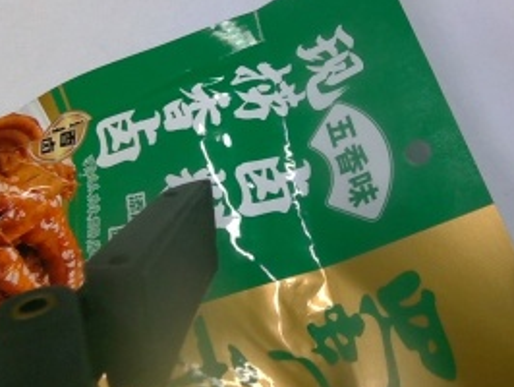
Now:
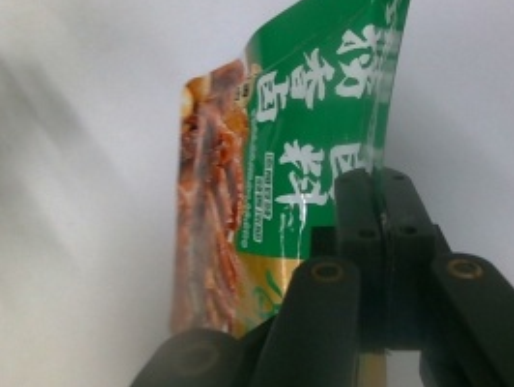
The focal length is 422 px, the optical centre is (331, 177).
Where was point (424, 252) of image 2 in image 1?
on the gripper
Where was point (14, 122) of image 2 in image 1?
out of view
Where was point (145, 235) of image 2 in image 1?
out of view
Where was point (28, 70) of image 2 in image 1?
out of view
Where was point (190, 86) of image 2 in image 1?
out of view
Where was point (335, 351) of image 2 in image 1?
on the gripper
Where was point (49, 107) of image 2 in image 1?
out of view
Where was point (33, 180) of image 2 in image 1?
out of view
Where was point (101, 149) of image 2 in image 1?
out of view
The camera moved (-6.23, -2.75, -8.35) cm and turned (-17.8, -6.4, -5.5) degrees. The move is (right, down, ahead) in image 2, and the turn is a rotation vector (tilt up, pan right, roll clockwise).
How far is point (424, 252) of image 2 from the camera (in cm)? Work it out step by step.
In image 1: it moves with the camera, so can't triangulate
Depth by eye ≈ 8.3 cm
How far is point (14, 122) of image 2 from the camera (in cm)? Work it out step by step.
In image 1: out of view, so can't triangulate
Depth by eye ≈ 31.7 cm
